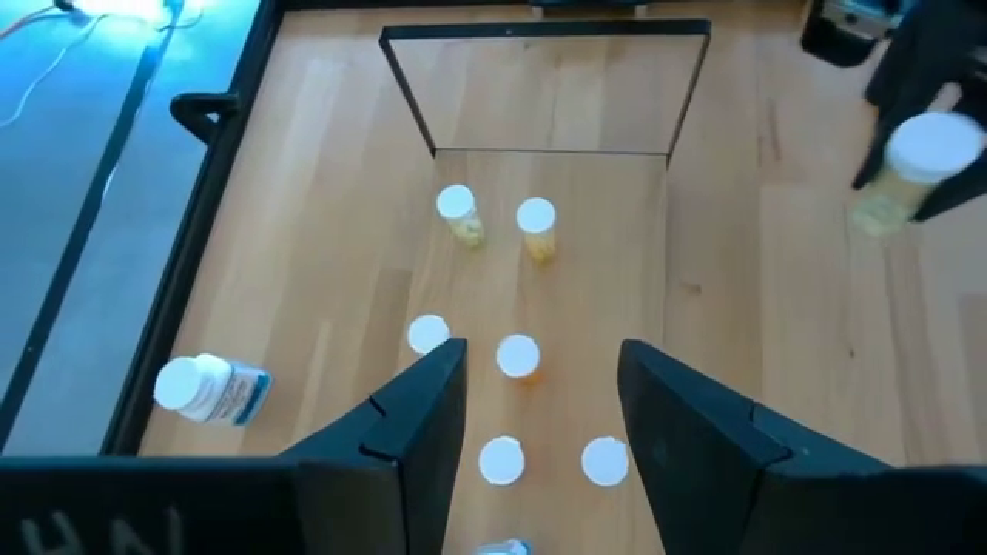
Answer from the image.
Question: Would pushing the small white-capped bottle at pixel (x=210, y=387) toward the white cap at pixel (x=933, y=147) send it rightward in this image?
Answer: yes

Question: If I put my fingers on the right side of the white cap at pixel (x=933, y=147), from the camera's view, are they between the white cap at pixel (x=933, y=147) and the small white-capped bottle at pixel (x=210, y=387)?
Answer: no

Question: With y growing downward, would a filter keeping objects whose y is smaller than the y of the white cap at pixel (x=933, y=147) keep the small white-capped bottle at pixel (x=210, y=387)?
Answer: no

